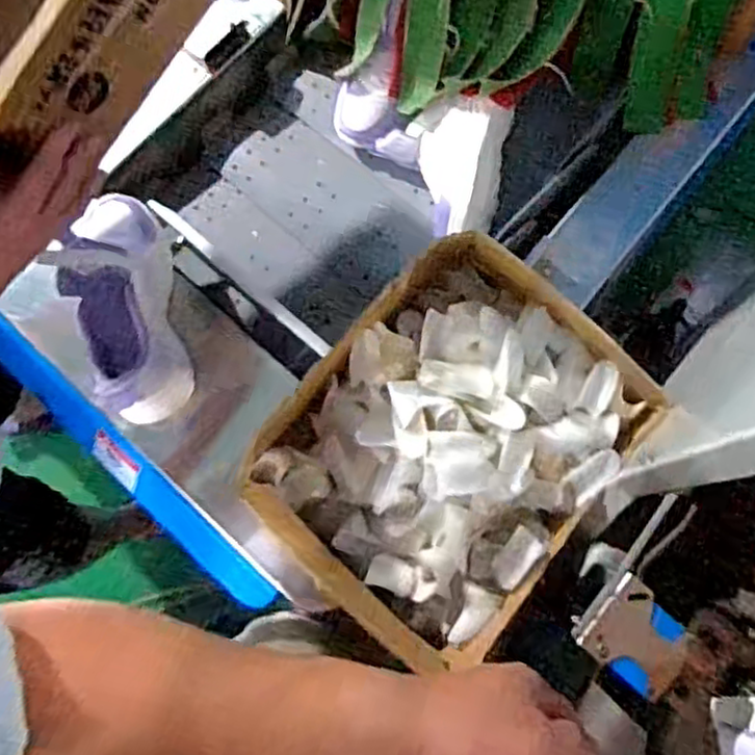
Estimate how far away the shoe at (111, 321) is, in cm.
73.5
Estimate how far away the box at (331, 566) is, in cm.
66.2
